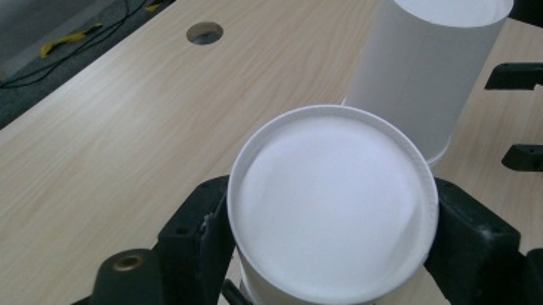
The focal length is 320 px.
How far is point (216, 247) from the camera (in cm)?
8.0
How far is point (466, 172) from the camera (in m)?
0.320
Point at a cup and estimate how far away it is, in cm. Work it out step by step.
Position in the image: (333, 203)
Endpoints: (257, 131), (388, 292)
Size in the image = sqrt((388 - 257)^2 + (292 - 131)^2) = 208 px
Physical size ≈ 5.1 cm
Distance from the camera = focal length * physical size / size in the image = 320 * 5.1 / 208 = 7.8 cm
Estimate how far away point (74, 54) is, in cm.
144.4
